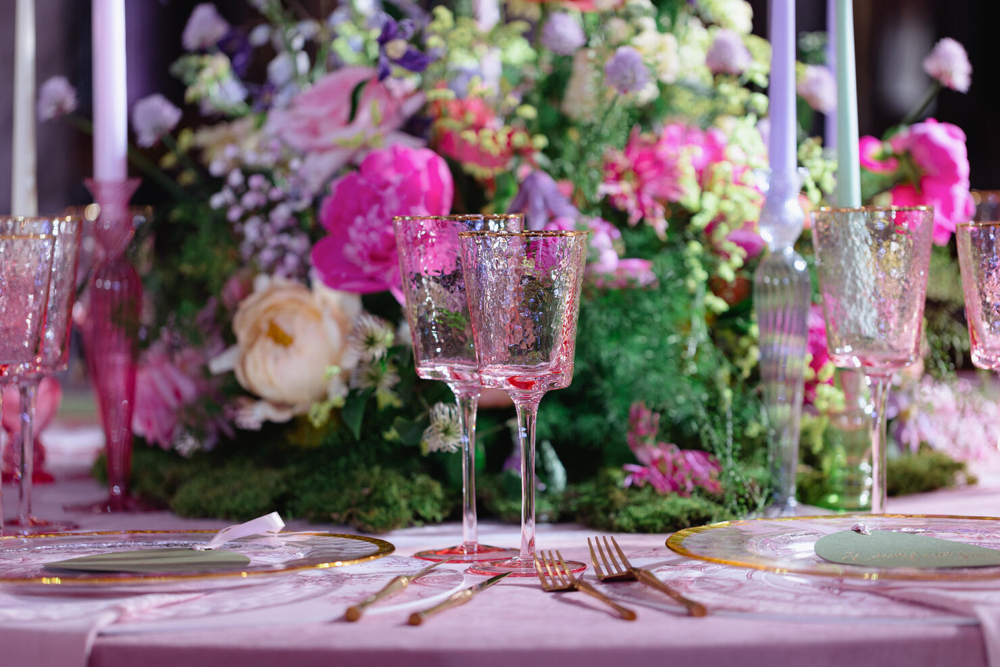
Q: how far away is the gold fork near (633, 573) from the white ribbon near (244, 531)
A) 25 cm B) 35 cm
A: A
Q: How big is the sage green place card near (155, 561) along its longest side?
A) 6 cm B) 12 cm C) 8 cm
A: B
